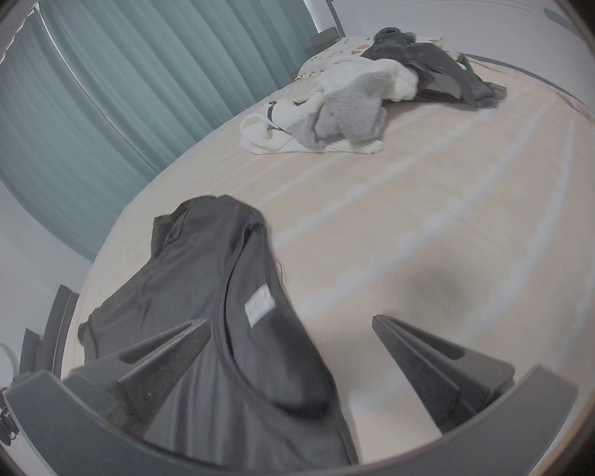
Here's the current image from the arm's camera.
| true distance pixel 193,302 to pixel 219,307 (centimetres) | 4.4 |
| pixel 198,173 distance to camera (centimetres) | 46.2 |
| pixel 188,263 or pixel 202,94 farther away | pixel 202,94 |
| pixel 154,136 z distance from camera (centimetres) | 101.0 |
| estimated depth of pixel 219,307 (centimetres) | 15.7 |
| pixel 179,297 depth (centimetres) | 18.8 |
